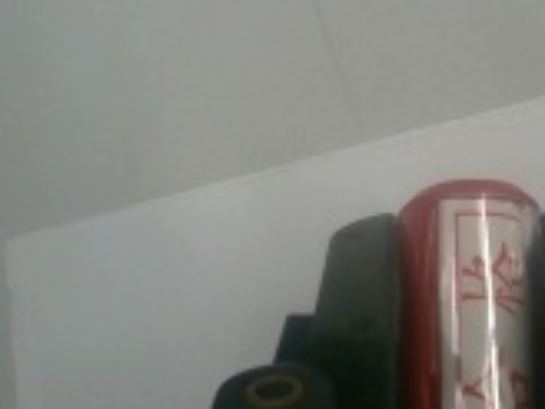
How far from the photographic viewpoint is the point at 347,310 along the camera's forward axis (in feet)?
0.266

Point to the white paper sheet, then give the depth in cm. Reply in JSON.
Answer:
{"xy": [201, 320], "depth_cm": 15.1}

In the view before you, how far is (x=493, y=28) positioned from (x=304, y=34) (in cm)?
4.6

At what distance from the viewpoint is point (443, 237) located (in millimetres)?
91

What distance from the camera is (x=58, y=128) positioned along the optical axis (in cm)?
17.3

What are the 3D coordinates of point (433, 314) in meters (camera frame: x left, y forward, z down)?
(-0.020, 0.088, 0.014)

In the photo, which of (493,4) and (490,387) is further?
(493,4)

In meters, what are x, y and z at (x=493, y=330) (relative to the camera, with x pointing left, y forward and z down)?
(-0.027, 0.085, 0.016)

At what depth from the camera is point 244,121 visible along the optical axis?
0.169 m

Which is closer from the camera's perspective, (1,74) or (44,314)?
(44,314)

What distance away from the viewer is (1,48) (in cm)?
18.3

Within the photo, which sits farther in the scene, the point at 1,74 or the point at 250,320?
the point at 1,74

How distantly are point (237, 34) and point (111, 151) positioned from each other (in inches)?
1.60

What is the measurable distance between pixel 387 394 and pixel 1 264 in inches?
4.28

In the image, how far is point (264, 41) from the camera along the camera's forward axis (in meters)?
0.177

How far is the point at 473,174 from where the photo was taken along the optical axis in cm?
15.7

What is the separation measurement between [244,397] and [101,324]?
88mm

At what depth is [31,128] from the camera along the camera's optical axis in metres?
0.173
